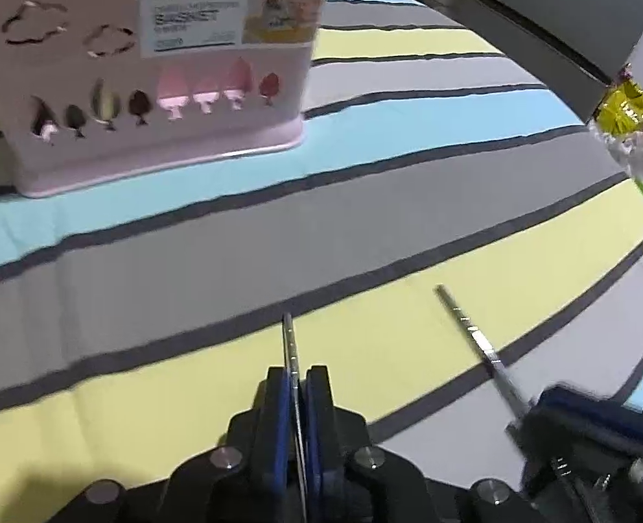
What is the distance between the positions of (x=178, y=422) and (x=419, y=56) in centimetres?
28.7

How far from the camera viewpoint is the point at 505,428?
5.06 inches

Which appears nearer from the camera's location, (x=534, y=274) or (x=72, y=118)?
(x=72, y=118)

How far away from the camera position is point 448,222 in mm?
178

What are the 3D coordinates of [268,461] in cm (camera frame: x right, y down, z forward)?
(-1.1, 4.2, 7.7)

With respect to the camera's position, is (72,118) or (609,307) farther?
(609,307)

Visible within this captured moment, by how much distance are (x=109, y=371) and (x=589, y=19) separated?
1.18 metres

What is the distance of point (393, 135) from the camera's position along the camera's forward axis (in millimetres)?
204

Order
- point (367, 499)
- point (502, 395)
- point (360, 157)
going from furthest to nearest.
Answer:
1. point (360, 157)
2. point (502, 395)
3. point (367, 499)

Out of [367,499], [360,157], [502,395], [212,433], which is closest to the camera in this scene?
[367,499]

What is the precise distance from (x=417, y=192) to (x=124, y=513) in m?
0.17

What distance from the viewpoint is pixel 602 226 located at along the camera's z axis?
0.679 ft

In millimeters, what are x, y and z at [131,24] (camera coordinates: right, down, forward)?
(-64, -83, 109)

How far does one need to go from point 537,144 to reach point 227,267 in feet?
0.71

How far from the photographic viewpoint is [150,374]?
11.5cm

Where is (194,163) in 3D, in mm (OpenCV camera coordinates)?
(-56, -44, 167)

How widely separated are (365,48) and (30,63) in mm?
225

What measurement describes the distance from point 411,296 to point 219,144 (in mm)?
106

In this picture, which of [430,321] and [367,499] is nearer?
[367,499]

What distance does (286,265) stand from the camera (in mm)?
148

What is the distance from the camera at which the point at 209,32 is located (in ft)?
0.41

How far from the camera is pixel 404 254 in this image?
162 mm

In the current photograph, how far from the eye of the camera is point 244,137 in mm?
174
